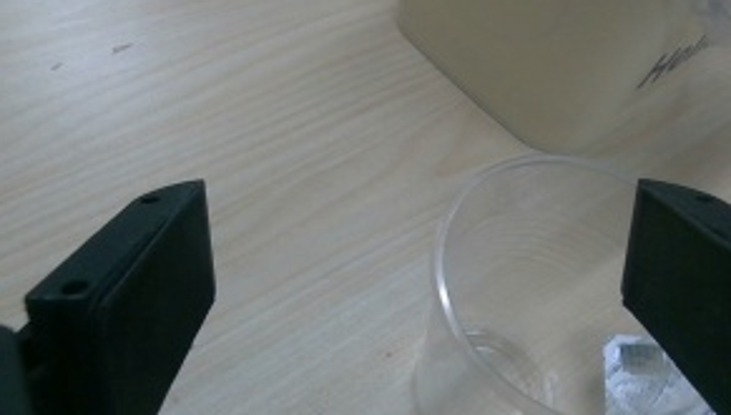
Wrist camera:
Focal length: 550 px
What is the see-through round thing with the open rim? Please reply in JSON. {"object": "clear plastic cup"}
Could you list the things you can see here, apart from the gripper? clear plastic cup, beige container, silvery crinkled item, wooden surface
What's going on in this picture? A gripper's two dark jaws are open above a light wood-grain surface, with a clear cup near the right jaw and a beige object behind it.
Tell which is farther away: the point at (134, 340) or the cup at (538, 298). The cup at (538, 298).
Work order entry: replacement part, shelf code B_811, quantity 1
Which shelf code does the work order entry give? B_811
